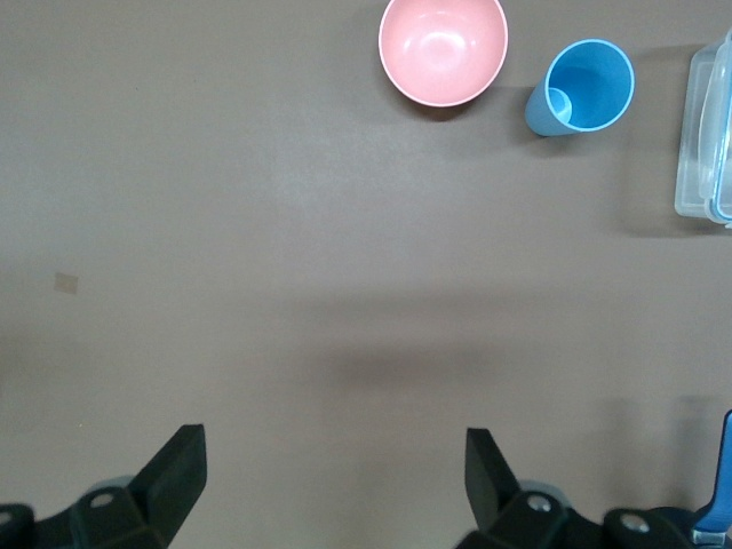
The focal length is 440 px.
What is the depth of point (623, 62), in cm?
41.1
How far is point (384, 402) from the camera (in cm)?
56.9
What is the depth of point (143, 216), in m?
0.551
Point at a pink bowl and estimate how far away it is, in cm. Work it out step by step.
Location: (443, 48)
Edges: (380, 53), (504, 53)
Span in pixels = 504 − 380 = 124 px
Actual span ≈ 13.3 cm
Distance = focal length × actual span ÷ span in pixels = 440 × 13.3 ÷ 124 = 47.2 cm
